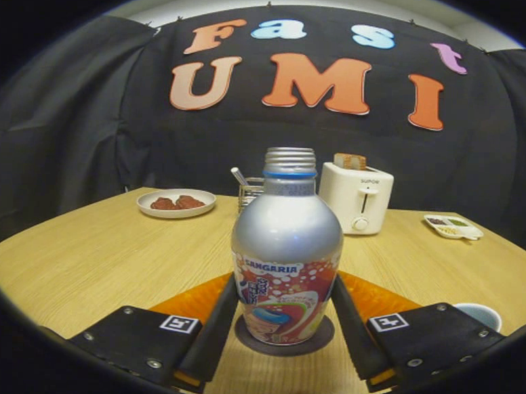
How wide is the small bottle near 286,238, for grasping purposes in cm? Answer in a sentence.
The width across the small bottle near 286,238 works out to 5.7 centimeters.
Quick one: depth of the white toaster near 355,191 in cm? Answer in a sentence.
The range from the camera to the white toaster near 355,191 is 37.6 centimeters.
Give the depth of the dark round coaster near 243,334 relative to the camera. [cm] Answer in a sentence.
The camera is separated from the dark round coaster near 243,334 by 15.2 centimeters.
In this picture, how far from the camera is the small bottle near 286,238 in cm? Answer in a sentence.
Judging by eye, the small bottle near 286,238 is 9.9 centimeters from the camera.
